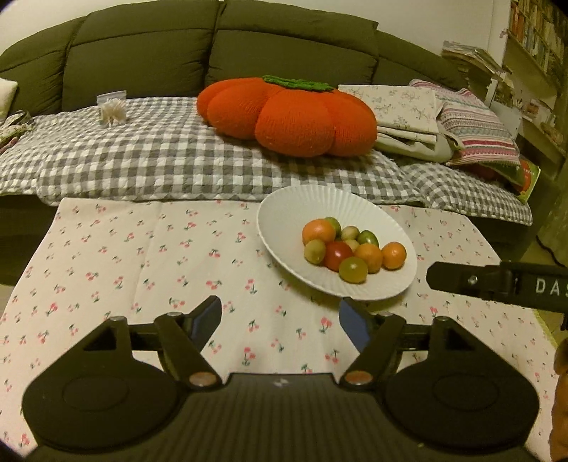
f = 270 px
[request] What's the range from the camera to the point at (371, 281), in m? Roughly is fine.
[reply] Its depth is about 0.28 meters.
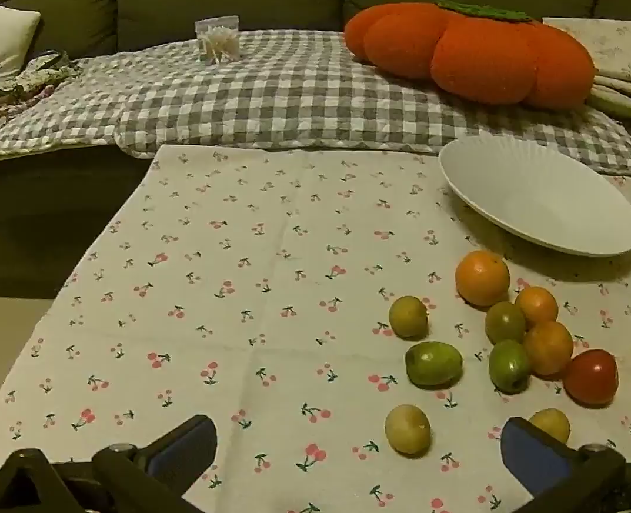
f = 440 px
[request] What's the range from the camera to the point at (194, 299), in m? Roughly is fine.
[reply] Its depth is about 0.32 meters.
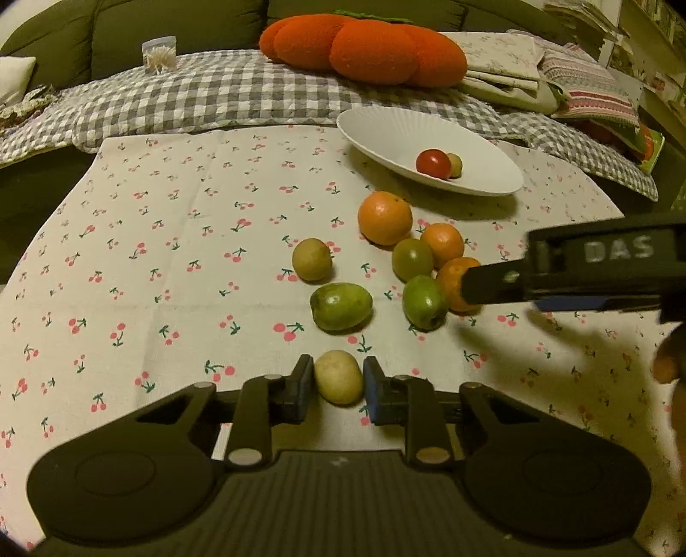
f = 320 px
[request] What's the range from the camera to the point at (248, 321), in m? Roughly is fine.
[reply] Its depth is about 0.18 meters.
